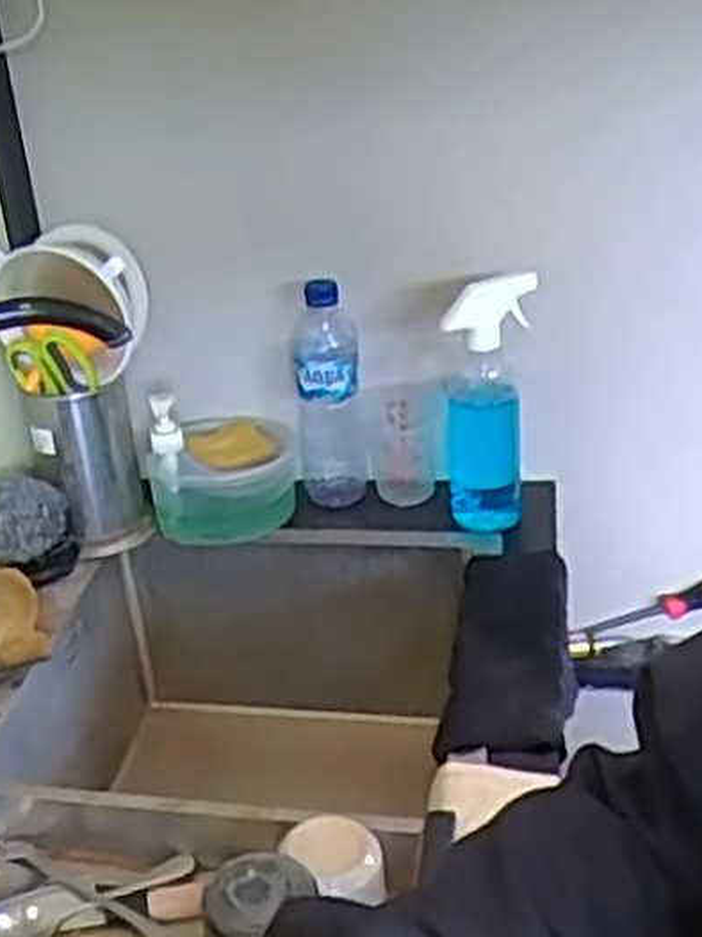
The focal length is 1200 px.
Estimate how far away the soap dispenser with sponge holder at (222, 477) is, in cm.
122.3
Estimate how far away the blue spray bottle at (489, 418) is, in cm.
114.9
